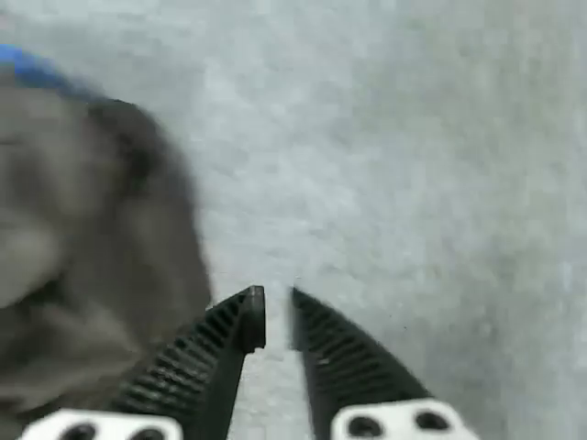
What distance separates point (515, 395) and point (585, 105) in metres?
0.162

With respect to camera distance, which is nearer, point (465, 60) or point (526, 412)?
point (465, 60)

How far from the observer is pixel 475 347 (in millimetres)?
233

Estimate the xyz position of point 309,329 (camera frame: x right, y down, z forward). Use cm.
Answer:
(0.6, 2.8, 10.3)

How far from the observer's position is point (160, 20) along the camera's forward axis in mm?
190

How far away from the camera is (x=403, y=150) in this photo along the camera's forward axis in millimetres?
205

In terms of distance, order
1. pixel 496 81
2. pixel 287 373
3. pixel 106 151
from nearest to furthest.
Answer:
pixel 106 151
pixel 496 81
pixel 287 373

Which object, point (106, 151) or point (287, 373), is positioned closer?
point (106, 151)

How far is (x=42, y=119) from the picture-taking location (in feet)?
0.513

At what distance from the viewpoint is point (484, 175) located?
0.208m

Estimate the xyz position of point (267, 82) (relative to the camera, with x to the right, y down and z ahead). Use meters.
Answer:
(-0.008, -0.063, 0.197)

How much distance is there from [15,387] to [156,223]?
3.39 inches

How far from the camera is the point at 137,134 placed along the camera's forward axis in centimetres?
19.0

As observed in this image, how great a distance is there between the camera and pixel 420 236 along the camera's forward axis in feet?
0.710

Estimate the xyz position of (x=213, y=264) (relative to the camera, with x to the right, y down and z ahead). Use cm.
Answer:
(-3.8, 2.6, 22.1)

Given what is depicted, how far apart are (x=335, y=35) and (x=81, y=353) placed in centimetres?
17.8

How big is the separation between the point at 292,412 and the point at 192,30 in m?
0.212

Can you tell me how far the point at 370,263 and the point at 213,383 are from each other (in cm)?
14.8

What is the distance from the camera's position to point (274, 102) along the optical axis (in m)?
0.199

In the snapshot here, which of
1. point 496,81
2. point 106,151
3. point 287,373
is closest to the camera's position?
point 106,151

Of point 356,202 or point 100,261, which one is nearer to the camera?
point 100,261

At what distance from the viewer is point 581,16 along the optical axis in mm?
188

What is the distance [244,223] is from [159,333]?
6.7 cm
